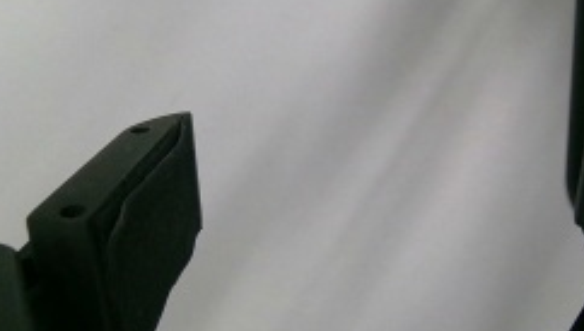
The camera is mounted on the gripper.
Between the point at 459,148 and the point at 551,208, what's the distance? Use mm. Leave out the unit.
52
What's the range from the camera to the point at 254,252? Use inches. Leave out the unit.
8.7
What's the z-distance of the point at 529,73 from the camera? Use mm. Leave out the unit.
227
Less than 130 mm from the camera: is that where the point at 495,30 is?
no
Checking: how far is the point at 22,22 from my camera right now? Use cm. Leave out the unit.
21.8
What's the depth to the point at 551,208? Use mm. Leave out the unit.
227
